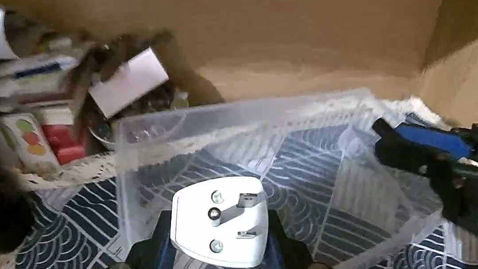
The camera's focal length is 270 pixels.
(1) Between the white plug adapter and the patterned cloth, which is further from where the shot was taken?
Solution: The patterned cloth.
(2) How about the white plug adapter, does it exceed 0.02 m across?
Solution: Yes.
